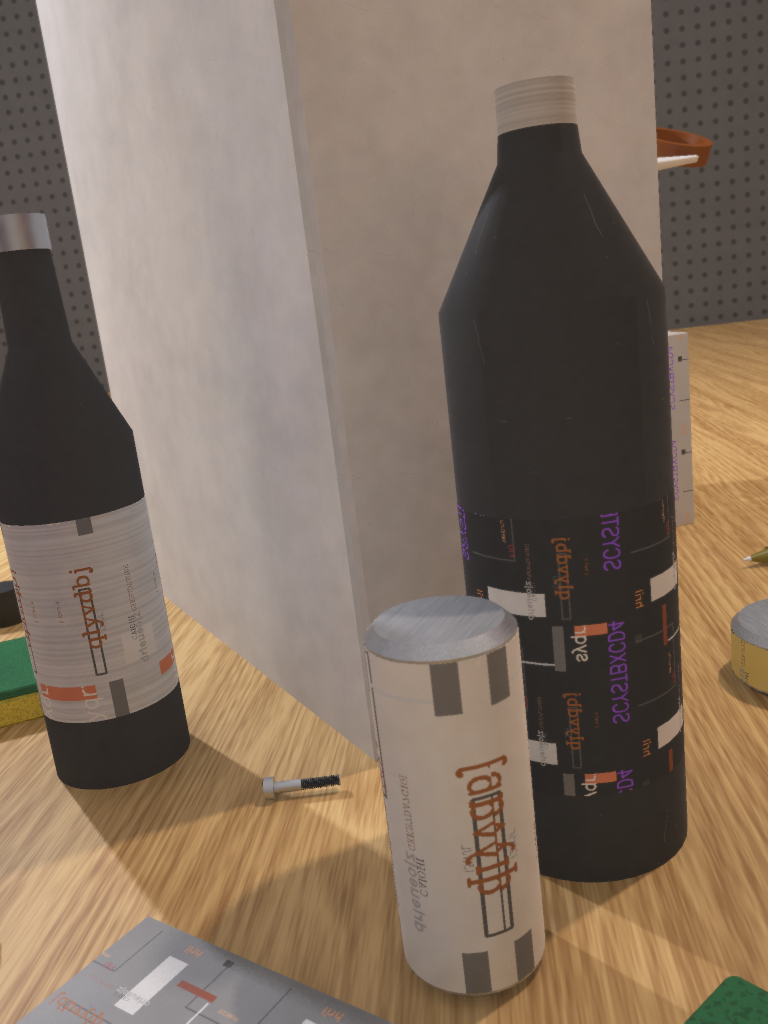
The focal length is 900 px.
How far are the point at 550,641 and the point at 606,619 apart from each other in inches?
0.90

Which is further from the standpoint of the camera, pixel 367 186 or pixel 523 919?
pixel 367 186

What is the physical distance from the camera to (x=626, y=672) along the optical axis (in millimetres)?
347

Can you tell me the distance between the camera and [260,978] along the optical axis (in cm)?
30.9

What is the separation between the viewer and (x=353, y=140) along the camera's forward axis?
0.41m

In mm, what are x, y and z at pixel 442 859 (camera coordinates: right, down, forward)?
(20, 116, 301)

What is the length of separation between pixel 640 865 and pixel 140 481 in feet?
1.02

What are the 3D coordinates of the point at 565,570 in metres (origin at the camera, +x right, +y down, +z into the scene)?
(0.068, 0.022, 0.337)

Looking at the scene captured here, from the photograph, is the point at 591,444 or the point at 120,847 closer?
the point at 591,444

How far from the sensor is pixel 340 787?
1.517 feet

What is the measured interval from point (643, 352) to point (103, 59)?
483 mm

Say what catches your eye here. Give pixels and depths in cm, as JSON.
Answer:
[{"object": "bolt", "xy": [296, 785], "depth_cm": 45.6}]

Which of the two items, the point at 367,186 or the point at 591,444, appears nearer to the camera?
the point at 591,444

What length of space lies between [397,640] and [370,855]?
0.521ft

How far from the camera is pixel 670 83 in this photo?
9.206 ft

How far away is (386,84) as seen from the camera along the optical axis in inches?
16.51

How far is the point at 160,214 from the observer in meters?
0.59

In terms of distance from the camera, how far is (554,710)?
353 mm
